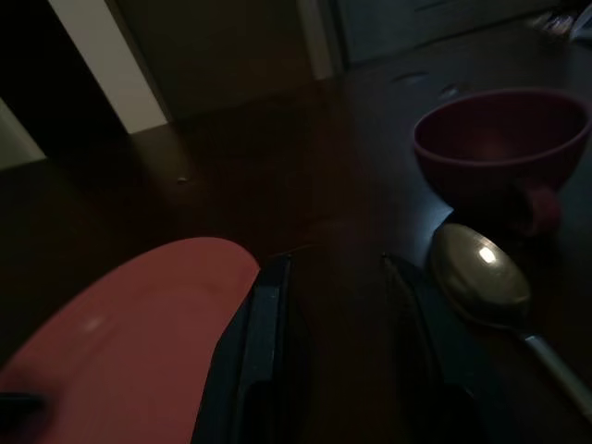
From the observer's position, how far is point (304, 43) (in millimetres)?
998

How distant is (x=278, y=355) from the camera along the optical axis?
2.67 inches

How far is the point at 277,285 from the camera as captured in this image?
8.3 centimetres

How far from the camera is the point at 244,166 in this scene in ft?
1.514

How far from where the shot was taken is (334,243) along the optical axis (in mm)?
277

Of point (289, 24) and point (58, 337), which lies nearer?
point (58, 337)

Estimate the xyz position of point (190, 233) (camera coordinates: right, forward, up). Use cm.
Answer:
(-10.2, 35.9, -1.8)

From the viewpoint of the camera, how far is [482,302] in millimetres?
177

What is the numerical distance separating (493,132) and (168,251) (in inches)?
10.61

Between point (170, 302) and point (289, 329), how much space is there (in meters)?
0.223

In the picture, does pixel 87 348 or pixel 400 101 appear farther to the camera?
pixel 400 101

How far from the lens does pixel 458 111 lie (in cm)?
27.2

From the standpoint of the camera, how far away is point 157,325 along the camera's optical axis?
26.3 cm

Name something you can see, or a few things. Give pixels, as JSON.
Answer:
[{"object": "spoon", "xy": [480, 267]}, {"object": "cup", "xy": [504, 148]}]

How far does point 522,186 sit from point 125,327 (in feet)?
0.897

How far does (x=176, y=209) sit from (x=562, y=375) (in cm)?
36.6

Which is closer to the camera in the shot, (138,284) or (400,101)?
(138,284)

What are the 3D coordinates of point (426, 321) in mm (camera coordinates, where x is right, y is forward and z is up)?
(26, 75, -21)
